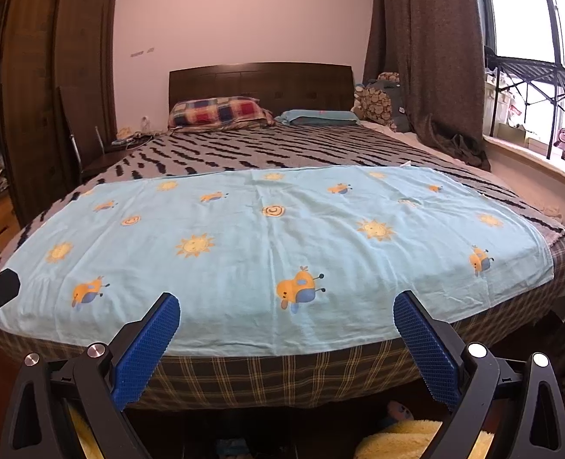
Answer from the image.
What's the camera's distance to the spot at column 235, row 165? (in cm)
81.0
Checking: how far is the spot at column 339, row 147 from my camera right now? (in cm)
105.7
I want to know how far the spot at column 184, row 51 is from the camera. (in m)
1.665
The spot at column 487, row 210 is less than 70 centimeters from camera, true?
yes
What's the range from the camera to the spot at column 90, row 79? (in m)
1.365
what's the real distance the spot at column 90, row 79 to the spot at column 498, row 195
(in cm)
244.0
